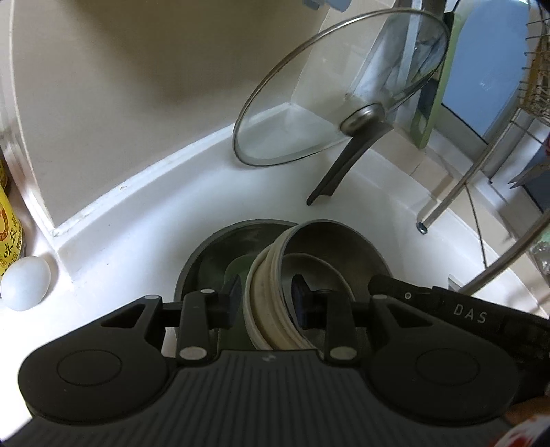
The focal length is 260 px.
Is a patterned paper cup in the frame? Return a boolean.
False
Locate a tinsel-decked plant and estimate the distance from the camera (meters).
I can't answer that: there isn't a tinsel-decked plant in the photo.
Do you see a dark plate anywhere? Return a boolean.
True
